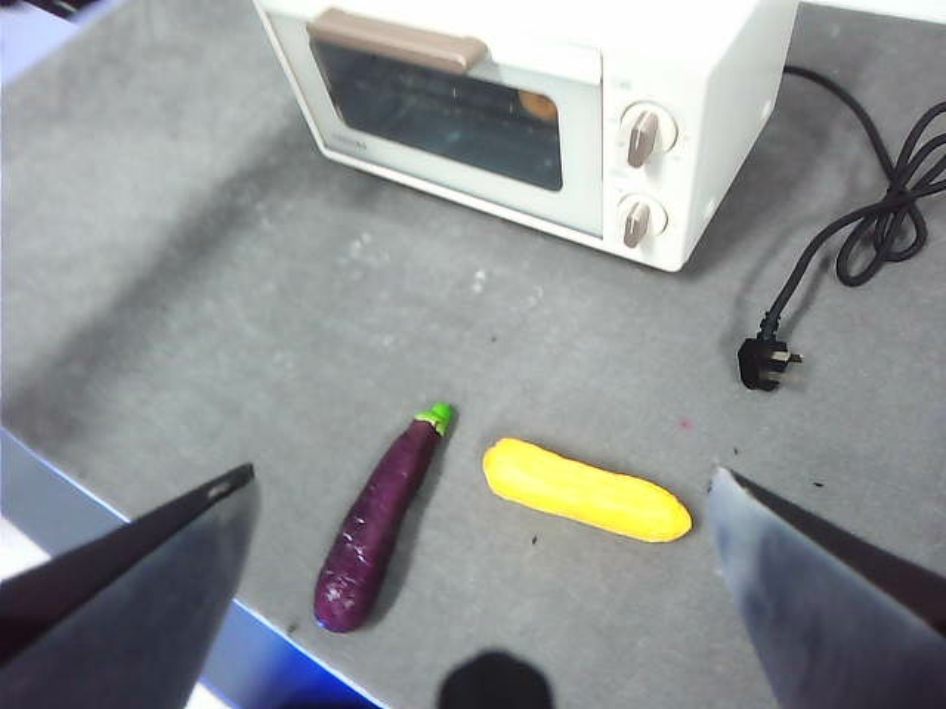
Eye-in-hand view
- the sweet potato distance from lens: 41.9 cm
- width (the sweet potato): 3.2 cm
